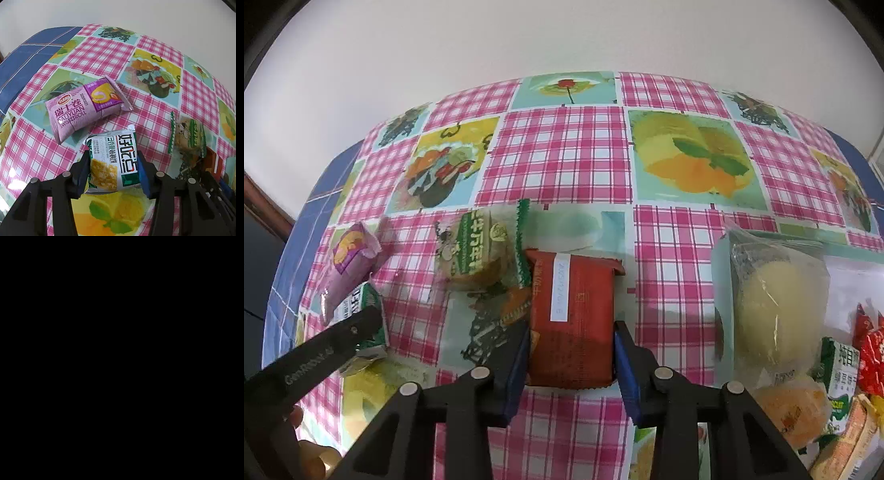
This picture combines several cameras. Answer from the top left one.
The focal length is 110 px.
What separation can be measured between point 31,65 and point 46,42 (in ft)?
0.408

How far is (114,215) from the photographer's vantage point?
0.100m

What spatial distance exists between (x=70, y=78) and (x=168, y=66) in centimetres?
20.4

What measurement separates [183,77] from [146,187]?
234 millimetres

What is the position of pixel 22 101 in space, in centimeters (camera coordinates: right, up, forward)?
(-17.3, 3.3, 14.6)

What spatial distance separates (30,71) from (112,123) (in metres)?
0.223

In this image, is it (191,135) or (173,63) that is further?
(173,63)

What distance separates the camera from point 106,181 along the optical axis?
9.1 cm

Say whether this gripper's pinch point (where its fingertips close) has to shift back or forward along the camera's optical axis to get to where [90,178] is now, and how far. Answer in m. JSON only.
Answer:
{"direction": "back", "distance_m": 0.035}

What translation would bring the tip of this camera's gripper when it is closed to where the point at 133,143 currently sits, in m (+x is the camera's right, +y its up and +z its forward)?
(0.024, 0.017, -0.017)

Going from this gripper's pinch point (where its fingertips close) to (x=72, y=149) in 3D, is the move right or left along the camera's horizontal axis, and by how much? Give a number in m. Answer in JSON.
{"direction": "left", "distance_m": 0.050}

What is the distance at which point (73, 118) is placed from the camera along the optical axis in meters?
0.114

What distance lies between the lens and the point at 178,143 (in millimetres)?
137

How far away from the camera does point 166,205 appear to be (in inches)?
1.71

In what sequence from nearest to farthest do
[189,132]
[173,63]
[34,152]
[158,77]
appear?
[34,152] → [189,132] → [158,77] → [173,63]

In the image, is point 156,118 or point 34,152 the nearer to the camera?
point 34,152

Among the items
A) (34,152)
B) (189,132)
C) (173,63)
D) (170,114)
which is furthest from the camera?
(173,63)

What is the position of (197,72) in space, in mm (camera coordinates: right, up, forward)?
(210, 121, 222)

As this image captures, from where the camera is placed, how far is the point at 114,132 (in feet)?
0.387

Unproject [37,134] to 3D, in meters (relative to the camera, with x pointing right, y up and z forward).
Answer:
(-0.115, -0.022, 0.129)

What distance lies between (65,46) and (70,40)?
2.5cm

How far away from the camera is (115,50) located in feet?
0.693

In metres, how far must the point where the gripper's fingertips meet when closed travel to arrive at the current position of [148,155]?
0.050

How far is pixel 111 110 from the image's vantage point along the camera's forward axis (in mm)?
132

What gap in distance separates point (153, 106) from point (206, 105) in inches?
5.48

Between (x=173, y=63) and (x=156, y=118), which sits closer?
(x=156, y=118)

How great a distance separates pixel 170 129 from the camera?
159 mm
